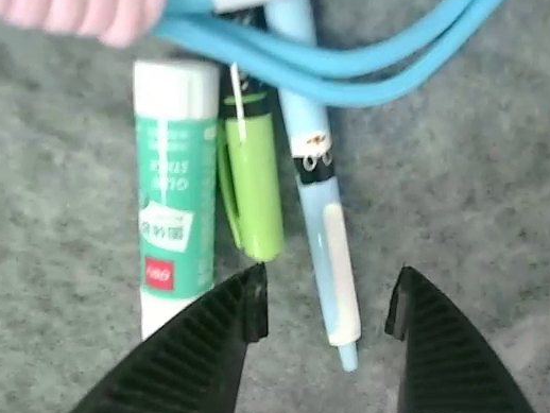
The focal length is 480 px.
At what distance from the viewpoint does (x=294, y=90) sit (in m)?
0.12

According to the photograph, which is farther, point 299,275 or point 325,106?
point 299,275

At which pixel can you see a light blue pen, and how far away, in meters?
(320, 207), 0.132 meters

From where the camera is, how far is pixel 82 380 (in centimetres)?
16.6

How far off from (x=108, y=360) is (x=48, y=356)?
2.0 cm

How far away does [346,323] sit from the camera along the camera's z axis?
144 mm

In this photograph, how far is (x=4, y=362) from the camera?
16.4cm

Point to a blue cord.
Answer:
[406, 47]

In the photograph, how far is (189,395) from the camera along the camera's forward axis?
0.09 meters

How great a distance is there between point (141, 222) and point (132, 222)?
0.02 meters

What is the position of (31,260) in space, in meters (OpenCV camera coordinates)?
(-0.073, 0.016, 0.151)

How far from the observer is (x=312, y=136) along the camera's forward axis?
126 millimetres

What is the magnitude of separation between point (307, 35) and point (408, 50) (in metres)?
0.03

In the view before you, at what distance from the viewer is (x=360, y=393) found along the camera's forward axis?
165 millimetres

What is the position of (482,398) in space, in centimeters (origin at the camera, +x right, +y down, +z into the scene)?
(3.7, 3.4, 8.3)

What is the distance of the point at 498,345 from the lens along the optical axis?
157 millimetres

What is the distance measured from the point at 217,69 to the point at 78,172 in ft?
0.17

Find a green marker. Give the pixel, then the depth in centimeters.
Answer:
[248, 178], 13.0 centimeters

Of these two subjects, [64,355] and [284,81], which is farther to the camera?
[64,355]
